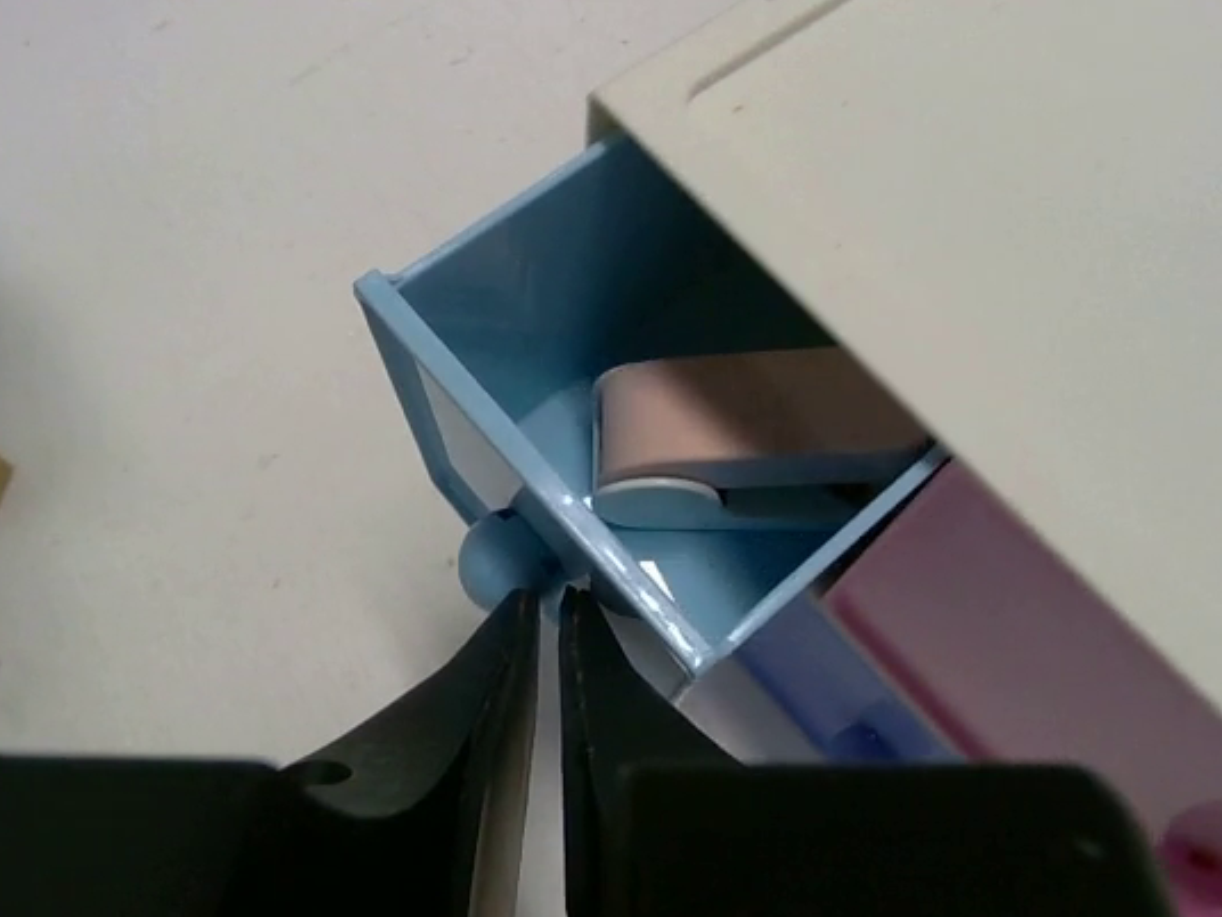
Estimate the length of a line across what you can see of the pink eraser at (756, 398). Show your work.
Actual span ≈ 2.5 cm
Edges: (753, 351), (763, 483)
Span in pixels = √((763 − 753)² + (483 − 351)²) = 132 px
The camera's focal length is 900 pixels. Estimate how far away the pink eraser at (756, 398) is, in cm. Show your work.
Depth = focal length × actual span ÷ span in pixels = 900 × 2.5 ÷ 132 = 17.0 cm
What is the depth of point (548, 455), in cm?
18.9
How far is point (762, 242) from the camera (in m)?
0.130
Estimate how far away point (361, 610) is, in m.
0.273
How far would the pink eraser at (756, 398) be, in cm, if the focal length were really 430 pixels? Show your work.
Depth = focal length × actual span ÷ span in pixels = 430 × 2.5 ÷ 132 = 8.1 cm
